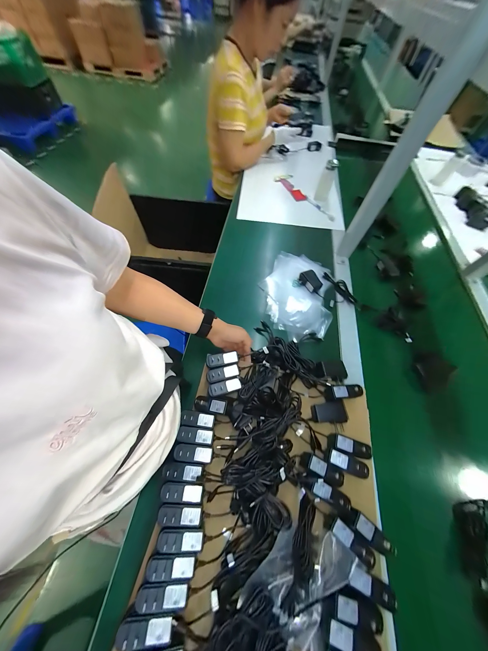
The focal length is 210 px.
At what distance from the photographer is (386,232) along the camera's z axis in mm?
803

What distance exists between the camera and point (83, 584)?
84.5 centimetres

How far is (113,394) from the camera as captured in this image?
0.196 m

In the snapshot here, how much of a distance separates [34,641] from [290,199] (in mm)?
1884

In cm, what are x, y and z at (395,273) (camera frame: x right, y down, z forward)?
(50.1, -17.2, 67.6)

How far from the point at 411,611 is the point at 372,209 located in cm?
132.2

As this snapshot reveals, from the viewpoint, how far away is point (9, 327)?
0.132 m

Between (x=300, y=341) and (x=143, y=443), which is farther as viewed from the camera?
(x=300, y=341)

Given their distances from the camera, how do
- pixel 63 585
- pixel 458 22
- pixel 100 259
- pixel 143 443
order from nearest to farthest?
pixel 100 259 → pixel 143 443 → pixel 458 22 → pixel 63 585

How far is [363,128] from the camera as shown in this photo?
54.19 inches

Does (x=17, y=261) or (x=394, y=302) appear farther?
(x=394, y=302)

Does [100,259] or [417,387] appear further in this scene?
[417,387]

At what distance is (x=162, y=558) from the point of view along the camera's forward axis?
31.0 cm

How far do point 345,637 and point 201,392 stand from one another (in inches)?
16.42

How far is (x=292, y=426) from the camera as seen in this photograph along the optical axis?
0.431 metres

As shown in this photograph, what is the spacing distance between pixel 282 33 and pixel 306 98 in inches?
43.08

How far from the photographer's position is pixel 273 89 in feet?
4.370

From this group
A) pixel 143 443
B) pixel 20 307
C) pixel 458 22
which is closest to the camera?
pixel 20 307

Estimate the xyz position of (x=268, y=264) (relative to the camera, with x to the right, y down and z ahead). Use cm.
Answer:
(8.6, -21.2, 71.4)

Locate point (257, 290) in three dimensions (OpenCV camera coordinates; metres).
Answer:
(0.042, -0.111, 0.651)

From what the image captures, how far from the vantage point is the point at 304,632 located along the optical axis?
29.4 cm

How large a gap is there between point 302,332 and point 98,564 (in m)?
1.353

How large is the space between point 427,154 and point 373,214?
0.980m
